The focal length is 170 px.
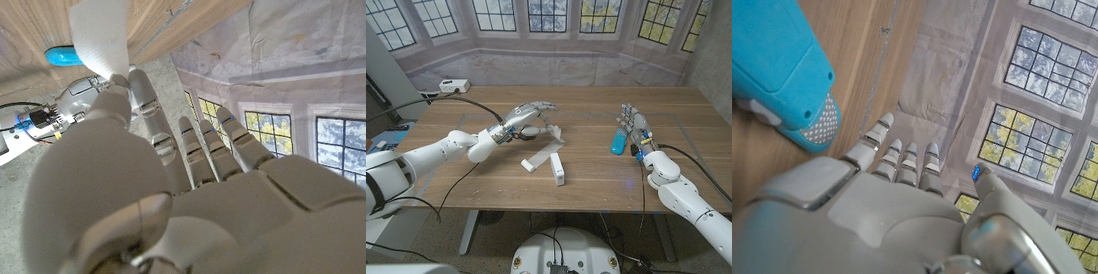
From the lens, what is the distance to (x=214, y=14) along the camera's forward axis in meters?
0.461

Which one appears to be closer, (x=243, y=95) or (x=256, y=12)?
(x=256, y=12)

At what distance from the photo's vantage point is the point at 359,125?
0.372 metres

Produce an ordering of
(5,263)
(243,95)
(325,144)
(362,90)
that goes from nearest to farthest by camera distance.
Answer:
(362,90)
(325,144)
(243,95)
(5,263)

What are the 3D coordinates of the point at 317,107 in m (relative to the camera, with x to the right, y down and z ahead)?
(0.337, -0.067, 0.427)

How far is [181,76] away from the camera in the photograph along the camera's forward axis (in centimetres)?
90.4

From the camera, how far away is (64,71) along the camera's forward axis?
483mm

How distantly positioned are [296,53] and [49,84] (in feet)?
2.474

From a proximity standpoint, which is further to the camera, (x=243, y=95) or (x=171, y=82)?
(x=171, y=82)

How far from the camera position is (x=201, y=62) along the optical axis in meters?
0.734

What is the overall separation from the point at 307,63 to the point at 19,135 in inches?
25.85

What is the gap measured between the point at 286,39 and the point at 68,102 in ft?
1.804

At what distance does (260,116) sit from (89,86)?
51.7 cm

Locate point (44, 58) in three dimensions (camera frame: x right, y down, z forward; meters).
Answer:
(-0.270, -0.139, 0.334)

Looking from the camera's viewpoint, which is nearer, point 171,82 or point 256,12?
point 256,12

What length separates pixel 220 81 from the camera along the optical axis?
681mm

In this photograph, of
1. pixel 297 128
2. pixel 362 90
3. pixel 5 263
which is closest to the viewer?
pixel 362 90

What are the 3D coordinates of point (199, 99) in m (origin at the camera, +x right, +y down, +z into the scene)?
(0.081, -0.169, 0.853)

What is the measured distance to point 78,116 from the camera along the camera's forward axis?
1.335 ft

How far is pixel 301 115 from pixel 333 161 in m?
0.137

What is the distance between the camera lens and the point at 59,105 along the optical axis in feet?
1.259

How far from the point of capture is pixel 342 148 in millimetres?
417

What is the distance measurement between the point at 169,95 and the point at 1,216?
2.997 feet
